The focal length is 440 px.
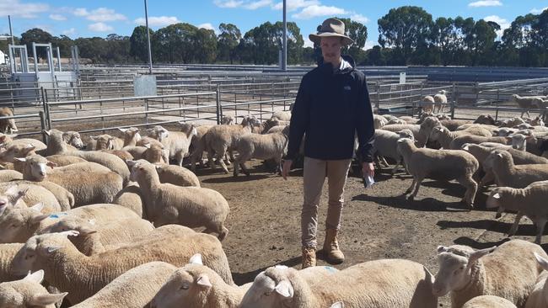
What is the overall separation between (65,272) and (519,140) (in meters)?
8.14

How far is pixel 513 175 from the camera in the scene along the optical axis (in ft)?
22.6

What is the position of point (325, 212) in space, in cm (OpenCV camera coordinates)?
(83, 93, 696)

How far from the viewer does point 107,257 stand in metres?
3.69

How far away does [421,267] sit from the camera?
3.54m

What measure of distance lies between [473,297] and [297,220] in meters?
3.32

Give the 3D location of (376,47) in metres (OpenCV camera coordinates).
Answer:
(15.81, -16.46, 67.38)

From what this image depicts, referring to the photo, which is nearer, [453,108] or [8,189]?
[8,189]

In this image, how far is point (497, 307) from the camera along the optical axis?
3033 mm

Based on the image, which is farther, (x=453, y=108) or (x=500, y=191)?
(x=453, y=108)

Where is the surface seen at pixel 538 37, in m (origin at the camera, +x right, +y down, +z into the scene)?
(31.65, -13.98, 52.28)

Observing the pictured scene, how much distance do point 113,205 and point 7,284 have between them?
7.45ft

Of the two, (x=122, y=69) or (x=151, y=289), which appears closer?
(x=151, y=289)

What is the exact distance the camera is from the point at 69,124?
1744 centimetres

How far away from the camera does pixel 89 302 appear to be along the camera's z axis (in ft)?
9.67

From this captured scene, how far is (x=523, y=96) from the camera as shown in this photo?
19.2 meters

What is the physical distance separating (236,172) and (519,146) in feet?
18.9

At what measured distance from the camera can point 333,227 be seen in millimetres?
4988

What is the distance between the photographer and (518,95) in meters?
17.7

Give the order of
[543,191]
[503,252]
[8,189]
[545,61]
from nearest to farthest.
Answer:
[503,252], [8,189], [543,191], [545,61]

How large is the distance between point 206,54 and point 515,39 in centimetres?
4823

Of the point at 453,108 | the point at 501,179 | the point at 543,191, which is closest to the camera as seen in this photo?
the point at 543,191

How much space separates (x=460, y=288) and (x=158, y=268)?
2.41m
